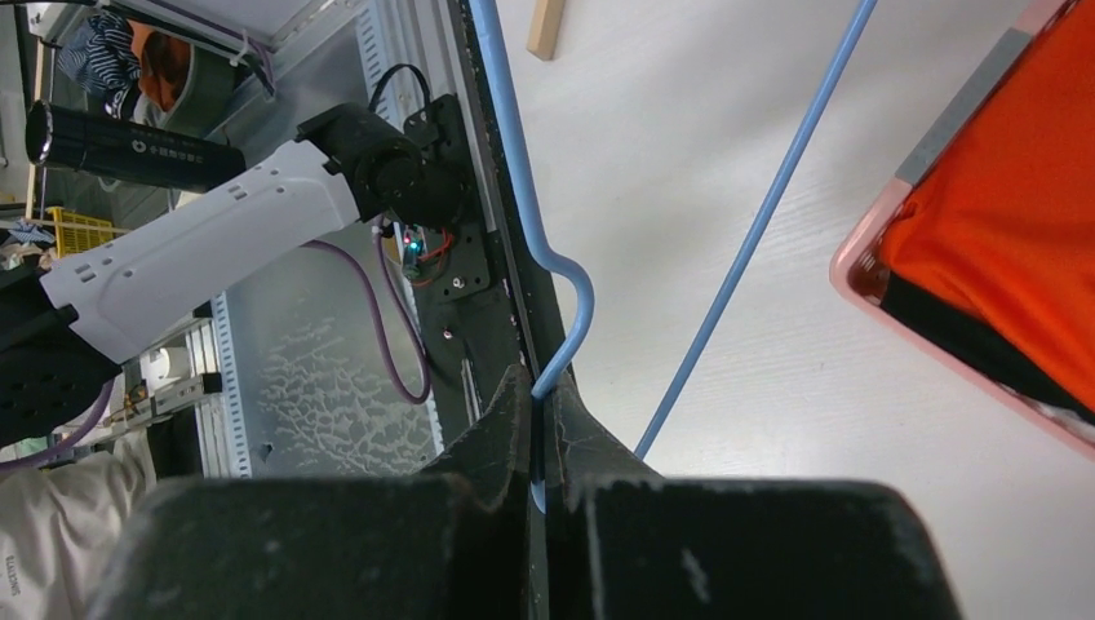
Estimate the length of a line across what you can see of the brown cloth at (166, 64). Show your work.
True size: about 6.2 cm
Edges: (141, 67), (189, 62)
Size in pixels = sqrt((189 - 141)^2 + (67 - 62)^2) = 48 px
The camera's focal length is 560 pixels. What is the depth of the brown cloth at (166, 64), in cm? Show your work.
Distance = focal length * true size / size in pixels = 560 * 6.2 / 48 = 72.3 cm
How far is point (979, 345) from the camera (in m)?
0.274
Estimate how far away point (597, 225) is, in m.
0.470
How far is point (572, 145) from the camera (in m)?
0.482
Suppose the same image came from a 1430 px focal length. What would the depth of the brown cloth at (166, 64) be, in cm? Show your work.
Distance = focal length * true size / size in pixels = 1430 * 6.2 / 48 = 184.7 cm
